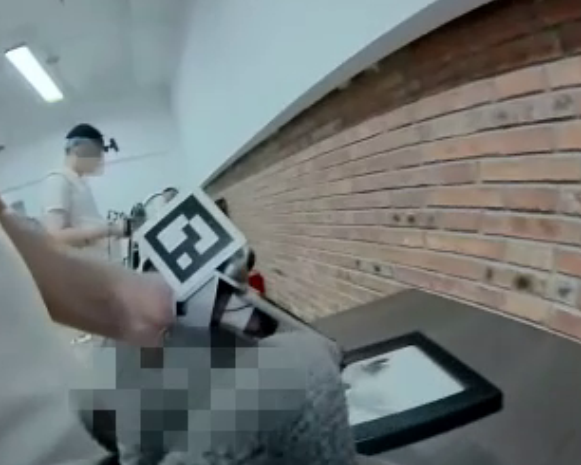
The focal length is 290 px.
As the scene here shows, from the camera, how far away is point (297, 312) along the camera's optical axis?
1813 millimetres

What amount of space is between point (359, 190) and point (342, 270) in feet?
1.217

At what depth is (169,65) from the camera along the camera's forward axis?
342.8 cm

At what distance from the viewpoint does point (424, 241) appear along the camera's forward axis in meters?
0.856

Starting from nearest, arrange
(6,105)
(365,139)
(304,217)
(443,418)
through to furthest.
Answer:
1. (443,418)
2. (365,139)
3. (304,217)
4. (6,105)

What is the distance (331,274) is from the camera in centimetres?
137.4

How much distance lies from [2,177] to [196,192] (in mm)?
4787

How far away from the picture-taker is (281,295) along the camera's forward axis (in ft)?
6.601

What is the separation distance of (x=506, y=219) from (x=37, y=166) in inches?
188.47

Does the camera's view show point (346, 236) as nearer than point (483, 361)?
No

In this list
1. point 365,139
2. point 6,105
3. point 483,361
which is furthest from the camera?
point 6,105

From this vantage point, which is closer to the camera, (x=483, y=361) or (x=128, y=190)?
(x=483, y=361)

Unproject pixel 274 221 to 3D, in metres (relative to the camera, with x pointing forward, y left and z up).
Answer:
(1.908, 0.103, 0.076)

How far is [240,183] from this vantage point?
2.388 metres

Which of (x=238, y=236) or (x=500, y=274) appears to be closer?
(x=238, y=236)

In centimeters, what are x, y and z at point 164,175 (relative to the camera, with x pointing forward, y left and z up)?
(385.2, 172.8, 85.1)

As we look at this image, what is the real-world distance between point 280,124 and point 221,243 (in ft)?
4.442

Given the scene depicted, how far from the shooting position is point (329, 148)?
4.007ft

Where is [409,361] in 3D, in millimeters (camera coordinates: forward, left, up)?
(206, -96, -96)

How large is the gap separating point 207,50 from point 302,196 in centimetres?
145.1

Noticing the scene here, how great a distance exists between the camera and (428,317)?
679 mm

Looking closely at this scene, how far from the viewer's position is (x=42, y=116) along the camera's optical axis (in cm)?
317.6

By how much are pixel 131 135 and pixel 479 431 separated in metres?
4.523
